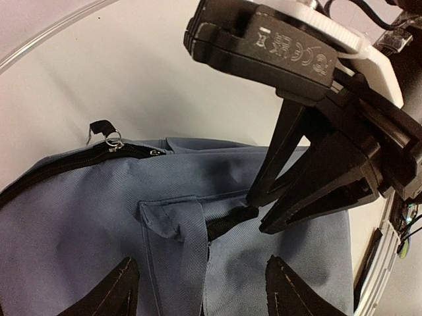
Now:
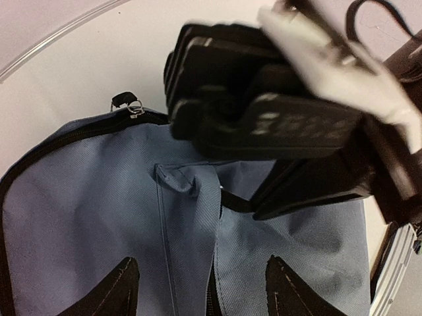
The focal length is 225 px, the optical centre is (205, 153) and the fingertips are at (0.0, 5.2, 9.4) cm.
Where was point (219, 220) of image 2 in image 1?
[207, 263]
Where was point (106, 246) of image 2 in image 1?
[92, 281]
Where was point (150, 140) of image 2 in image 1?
[132, 176]
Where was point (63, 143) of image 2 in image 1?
[41, 177]
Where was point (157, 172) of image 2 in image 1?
[141, 210]
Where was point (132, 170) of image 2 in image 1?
[114, 209]
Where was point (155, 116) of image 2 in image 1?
[135, 149]
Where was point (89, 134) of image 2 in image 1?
[67, 168]
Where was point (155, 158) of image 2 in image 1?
[138, 196]
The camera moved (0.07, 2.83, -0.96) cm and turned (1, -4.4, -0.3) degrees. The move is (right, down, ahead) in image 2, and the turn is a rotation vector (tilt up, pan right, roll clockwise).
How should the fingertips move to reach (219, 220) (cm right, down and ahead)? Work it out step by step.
In image 1: (207, 263)
Lens distortion: too large to triangulate
Depth: about 15.9 cm
Right of the camera: about 1.0 cm
Down from the camera: about 4.9 cm
Offset = (right, down, depth) - fingertips = (1.0, 4.9, 15.9) - (0.0, 5.2, 9.4) = (1.0, -0.3, 6.5) cm
If I closed now, would that point be between the fingertips? no
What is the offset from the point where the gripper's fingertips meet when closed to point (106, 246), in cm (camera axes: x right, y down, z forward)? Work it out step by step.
In image 1: (92, 281)
Lens distortion: too large to triangulate
Depth: about 14.8 cm
Right of the camera: about -7.4 cm
Down from the camera: about 7.0 cm
Offset = (right, down, depth) - fingertips = (-7.4, 7.0, 14.8) - (0.0, 5.2, 9.4) = (-7.4, 1.8, 5.4) cm
If I closed now, would that point be between the fingertips? no
